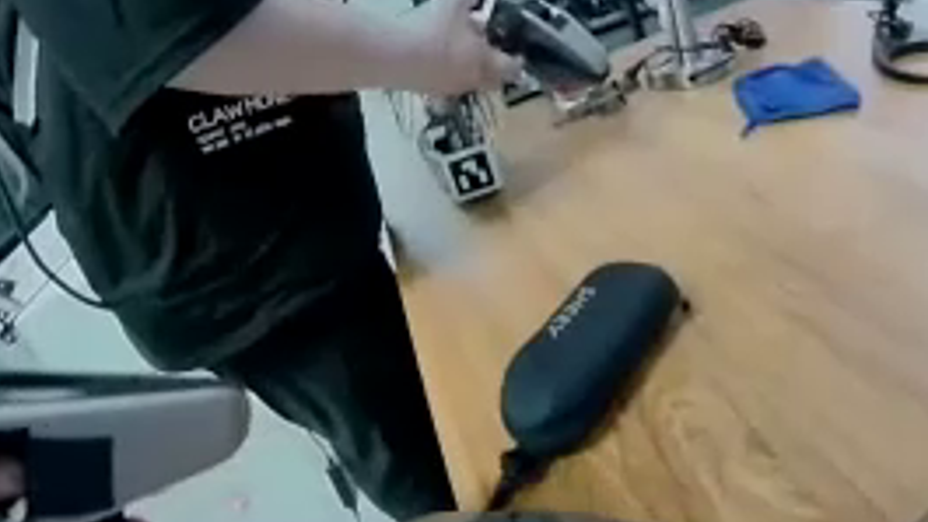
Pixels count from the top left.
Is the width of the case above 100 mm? No.
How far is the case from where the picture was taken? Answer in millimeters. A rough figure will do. 331
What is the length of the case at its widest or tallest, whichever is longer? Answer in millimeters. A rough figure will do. 171
